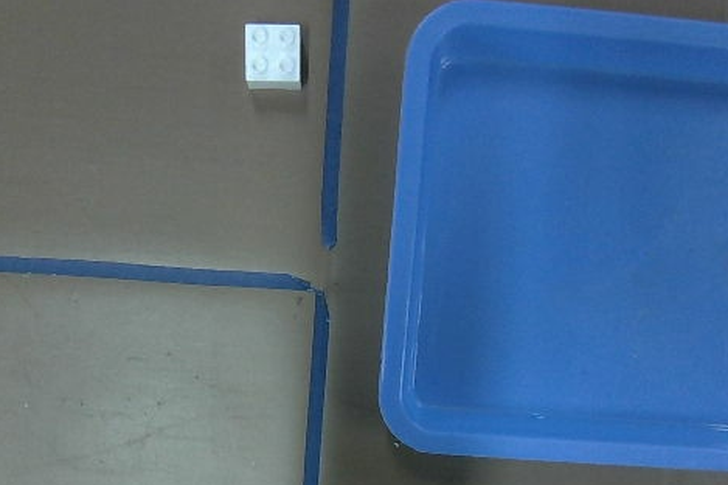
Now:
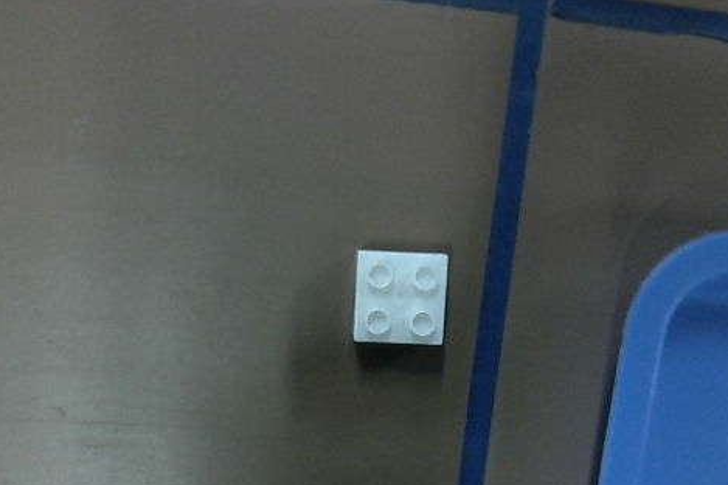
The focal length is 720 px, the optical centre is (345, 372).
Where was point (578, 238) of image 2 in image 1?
[385, 20]
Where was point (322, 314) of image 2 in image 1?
[229, 74]
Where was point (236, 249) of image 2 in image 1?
[175, 33]
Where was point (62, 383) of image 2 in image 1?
[70, 123]
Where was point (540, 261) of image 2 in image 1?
[363, 36]
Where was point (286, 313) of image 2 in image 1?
[207, 74]
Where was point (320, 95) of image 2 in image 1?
out of view
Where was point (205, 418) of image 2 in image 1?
[159, 145]
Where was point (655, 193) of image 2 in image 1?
out of view
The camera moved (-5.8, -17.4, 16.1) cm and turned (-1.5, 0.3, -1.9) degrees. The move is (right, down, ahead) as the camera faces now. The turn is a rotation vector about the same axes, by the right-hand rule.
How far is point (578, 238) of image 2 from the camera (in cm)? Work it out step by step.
Same point in image 1: (385, 20)
Lens distortion: small
Without the rotation = (385, 20) rotated by (1.5, -0.3, 1.9) degrees = (394, -2)
Disparity in y = -2 - 238 = -240 px
Pixels from centre = -2 - 372 = -374 px
Depth = (focal length * move down - pixels from centre * move ahead) / disparity = (720 * (-17.4) - (-374) * 16.1) / (-240) = (-12528 - (-6021.4)) / (-240) = -6506.6 / (-240) = 27.1 cm
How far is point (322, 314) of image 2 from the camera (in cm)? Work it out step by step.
Same point in image 1: (229, 74)
Lens distortion: small
Without the rotation = (229, 74) rotated by (1.5, -0.3, 1.9) degrees = (234, 48)
Disparity in y = 48 - 314 = -266 px
Pixels from centre = 48 - 372 = -324 px
Depth = (focal length * move down - pixels from centre * move ahead) / disparity = (720 * (-17.4) - (-324) * 16.1) / (-266) = (-12528 - (-5216.4)) / (-266) = -7311.6 / (-266) = 27.5 cm
